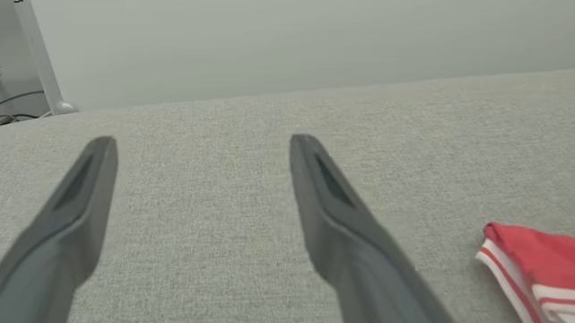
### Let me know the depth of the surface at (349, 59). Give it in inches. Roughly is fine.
26 in

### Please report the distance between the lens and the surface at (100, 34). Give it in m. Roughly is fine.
0.62 m

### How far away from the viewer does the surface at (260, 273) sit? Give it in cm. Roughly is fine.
26 cm

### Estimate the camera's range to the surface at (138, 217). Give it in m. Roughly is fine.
0.29 m

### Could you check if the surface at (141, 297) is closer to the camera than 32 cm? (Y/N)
Y

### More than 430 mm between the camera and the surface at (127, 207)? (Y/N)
N

